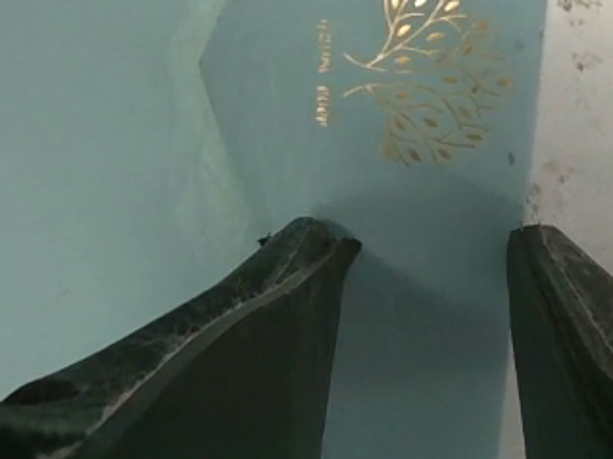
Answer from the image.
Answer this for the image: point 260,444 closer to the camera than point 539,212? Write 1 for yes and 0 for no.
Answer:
1
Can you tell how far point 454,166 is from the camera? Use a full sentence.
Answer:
The camera sees point 454,166 at a depth of 15.0 centimeters.
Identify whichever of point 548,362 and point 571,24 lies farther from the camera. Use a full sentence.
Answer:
For point 548,362 versus point 571,24, the deeper object is point 571,24.
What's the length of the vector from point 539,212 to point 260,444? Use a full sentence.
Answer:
A string stretched from point 539,212 to point 260,444 would measure 7.8 centimeters.
